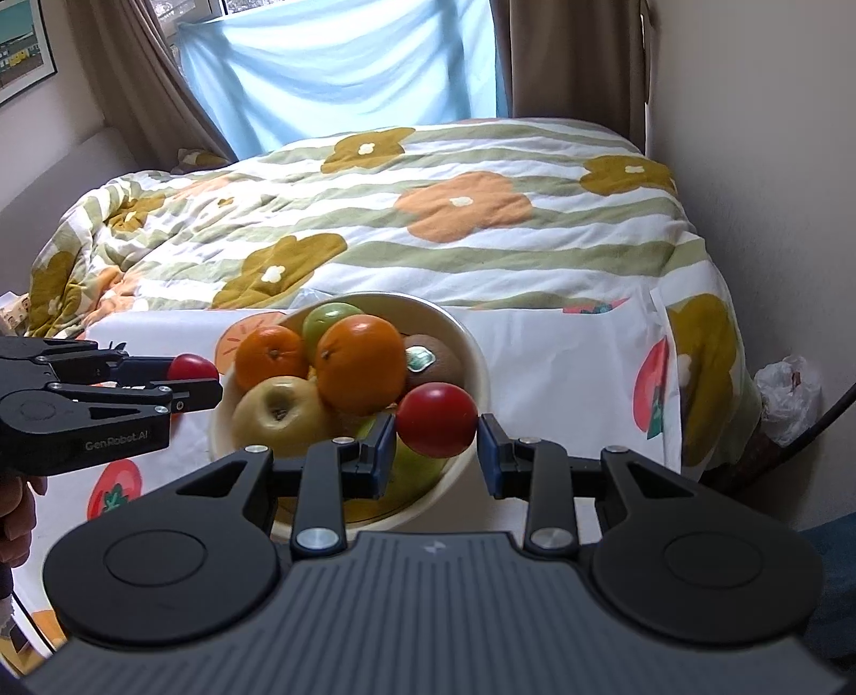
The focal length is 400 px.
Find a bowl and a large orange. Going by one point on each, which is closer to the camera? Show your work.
Bowl: at (411, 315), depth ≈ 31.0 cm
Large orange: at (361, 360), depth ≈ 22.2 cm
Comparison: 22.2 < 31.0
Closer to the camera: large orange
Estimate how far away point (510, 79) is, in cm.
118.1
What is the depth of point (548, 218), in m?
0.74
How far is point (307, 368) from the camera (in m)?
0.28
